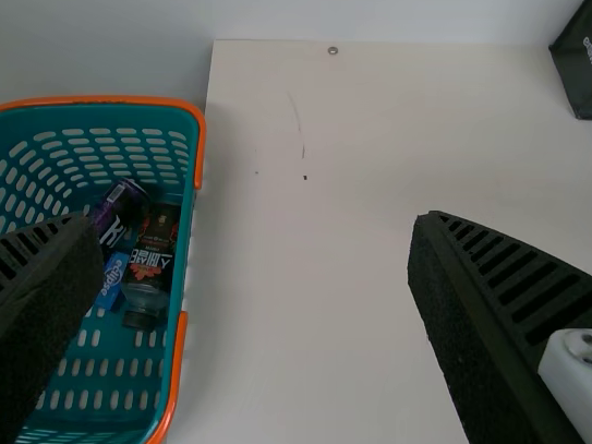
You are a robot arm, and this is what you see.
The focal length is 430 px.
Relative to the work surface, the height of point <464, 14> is 5.0 centimeters.
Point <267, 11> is 4.9 centimeters above the work surface.
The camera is 44.3 centimeters above the work surface.
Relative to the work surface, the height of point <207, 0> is 6.5 centimeters.
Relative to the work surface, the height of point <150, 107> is 3.9 centimeters.
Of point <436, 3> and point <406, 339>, point <436, 3> is higher.
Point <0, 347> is 36.6 centimeters above the work surface.
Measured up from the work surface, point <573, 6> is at 6.7 centimeters.
